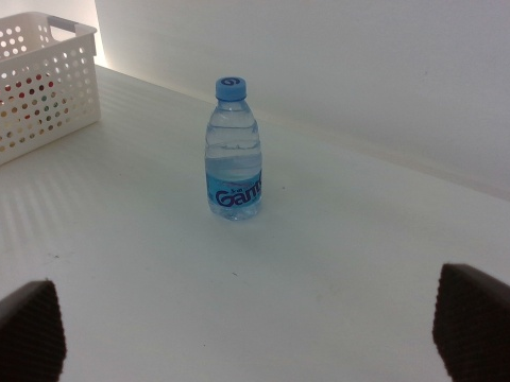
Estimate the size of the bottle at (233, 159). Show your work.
Real span ≈ 16.5 cm
Edges: (233, 77), (233, 220)
Apparent span = 220 − 77 = 143 px
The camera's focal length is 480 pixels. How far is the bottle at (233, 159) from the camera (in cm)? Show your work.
Depth = focal length × real span / apparent span = 480 × 16.5 / 143 = 55.4 cm
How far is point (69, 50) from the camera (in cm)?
68.8
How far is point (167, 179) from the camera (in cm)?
63.3
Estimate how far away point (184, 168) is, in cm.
65.6
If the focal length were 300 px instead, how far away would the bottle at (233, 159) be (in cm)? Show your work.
Depth = focal length × real span / apparent span = 300 × 16.5 / 143 = 34.6 cm
